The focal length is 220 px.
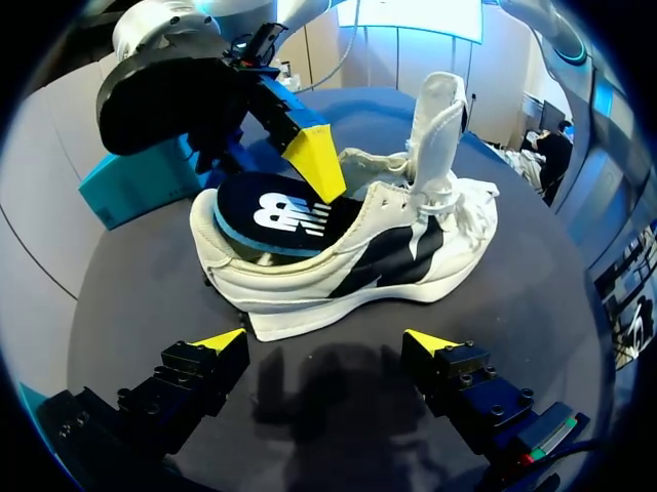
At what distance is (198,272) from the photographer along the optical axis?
22.5 centimetres

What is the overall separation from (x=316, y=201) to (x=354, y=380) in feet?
0.46

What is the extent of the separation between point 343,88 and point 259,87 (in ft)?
2.88

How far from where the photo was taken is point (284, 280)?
12.1 cm

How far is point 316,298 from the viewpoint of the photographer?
0.14m

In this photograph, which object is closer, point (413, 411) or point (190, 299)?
point (413, 411)

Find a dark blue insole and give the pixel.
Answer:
[276,217]

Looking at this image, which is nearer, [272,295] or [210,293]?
[272,295]

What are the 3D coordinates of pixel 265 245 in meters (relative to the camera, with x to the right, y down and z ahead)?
(-0.031, -0.003, 0.106)

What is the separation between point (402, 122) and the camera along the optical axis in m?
0.45

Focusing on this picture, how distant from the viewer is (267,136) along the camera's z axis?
436 millimetres

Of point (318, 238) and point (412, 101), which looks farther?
point (412, 101)

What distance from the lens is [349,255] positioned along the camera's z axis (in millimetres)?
122

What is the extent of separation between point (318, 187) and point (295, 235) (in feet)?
0.09

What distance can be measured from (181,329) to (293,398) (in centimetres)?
13.7

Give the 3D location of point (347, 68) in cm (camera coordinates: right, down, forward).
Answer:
(19.2, -167.8, 145.6)

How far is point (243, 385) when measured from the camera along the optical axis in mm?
150

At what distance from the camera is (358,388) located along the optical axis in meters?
0.14
